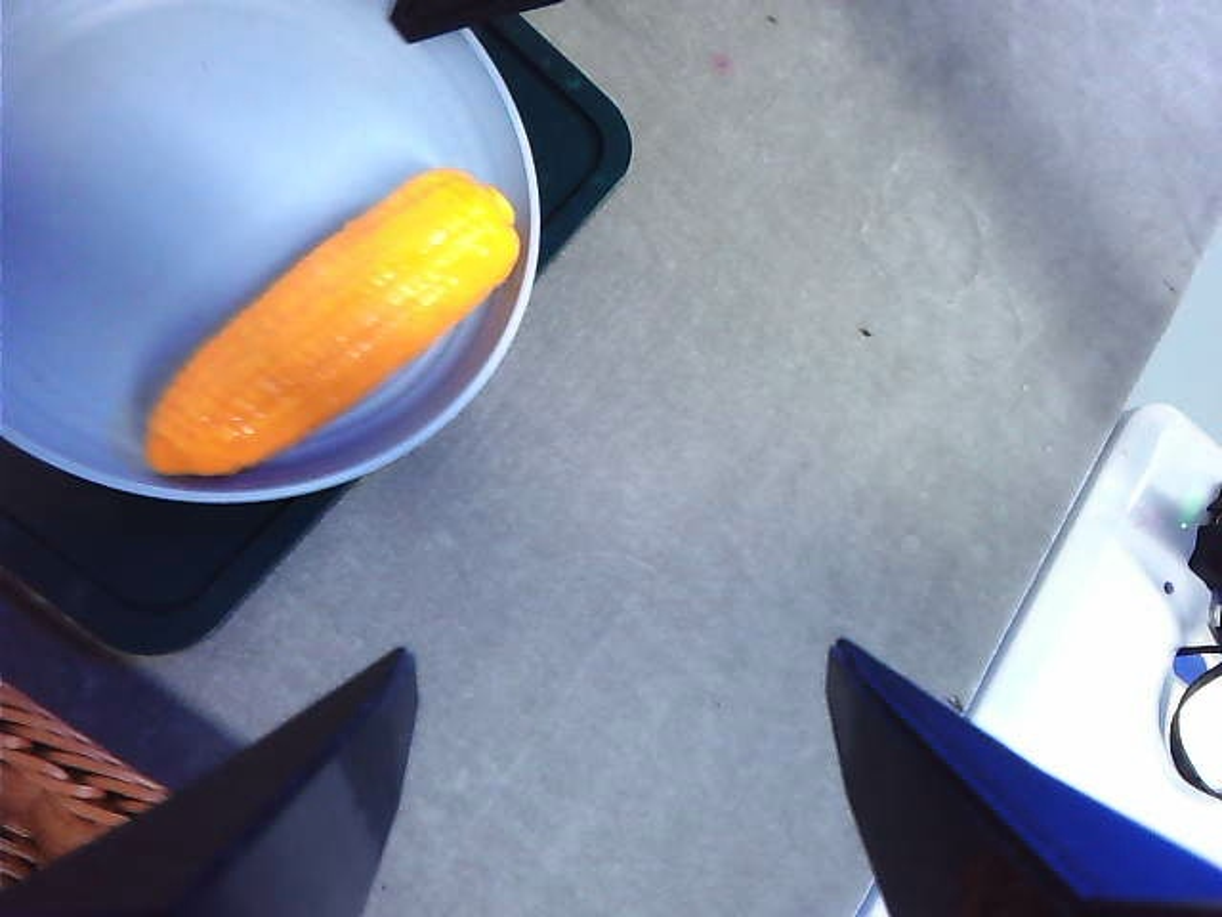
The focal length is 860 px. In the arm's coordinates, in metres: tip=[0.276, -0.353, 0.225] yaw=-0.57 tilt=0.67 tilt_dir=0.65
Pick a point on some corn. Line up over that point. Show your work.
Corn: at (335, 321)
Going straight down, the gripper lands at: (486, 683)
Error right in the picture ≈ -0.055 m
Error up in the picture ≈ 0.105 m
Picture right, in the arm's axes = (cos(yaw), sin(yaw)) = (cos(-0.57), sin(-0.57)) = (0.842, -0.540)
Picture up, in the arm's axes = (-sin(yaw), cos(yaw)) = (0.540, 0.842)
Move = error right · picture right + error up · picture up = -0.055 · (0.842, -0.540) + 0.105 · (0.540, 0.842) = (0.010, 0.118) m
New position = tip + move = (0.276, -0.353) + (0.010, 0.118) = (0.286, -0.235) m
Length of the move = √(0.010² + 0.118²) = 0.118 m
Lined up to begin with (within 0.02 m)? 0.118 ≥ 0.02, so no
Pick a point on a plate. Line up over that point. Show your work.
Plate: at (115, 155)
Going straight down, the gripper lands at: (486, 683)
Error right in the picture ≈ -0.130 m
Error up in the picture ≈ 0.167 m
Picture right, in the arm's axes = (cos(yaw), sin(yaw)) = (cos(-0.57), sin(-0.57)) = (0.842, -0.540)
Picture up, in the arm's axes = (-sin(yaw), cos(yaw)) = (0.540, 0.842)
Move = error right · picture right + error up · picture up = -0.130 · (0.842, -0.540) + 0.167 · (0.540, 0.842) = (-0.019, 0.211) m
New position = tip + move = (0.276, -0.353) + (-0.019, 0.211) = (0.257, -0.142) m
Length of the move = √((-0.019)² + 0.211²) = 0.212 m
Lined up to begin with (within 0.02 m)? 0.212 ≥ 0.02, so no
